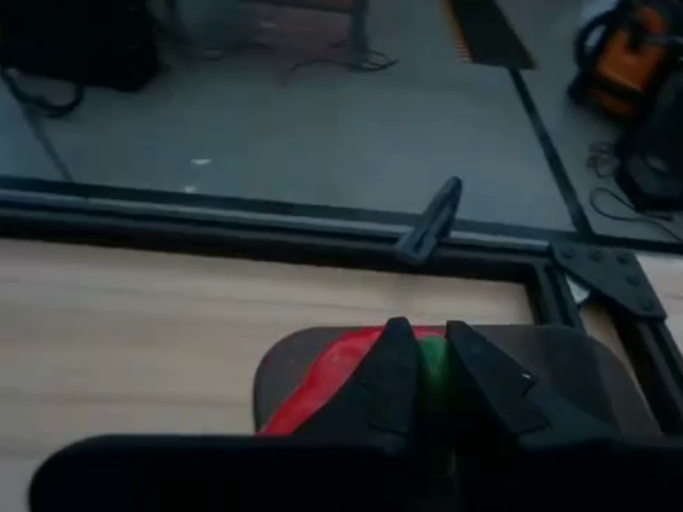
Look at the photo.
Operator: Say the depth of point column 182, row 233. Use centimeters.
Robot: Approximately 30.5 cm.
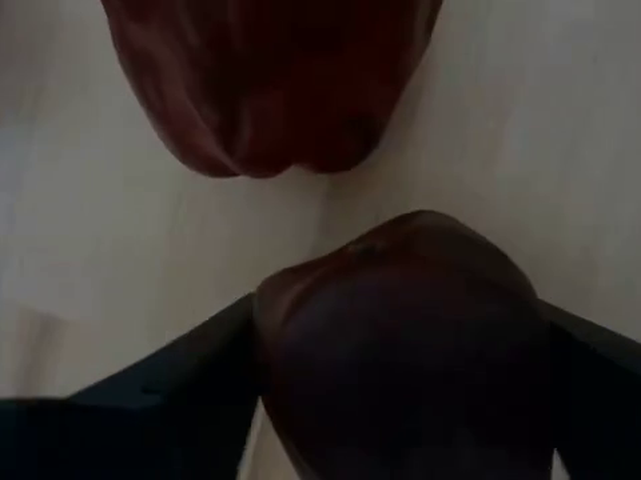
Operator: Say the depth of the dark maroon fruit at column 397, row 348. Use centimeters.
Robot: Approximately 7.5 cm.
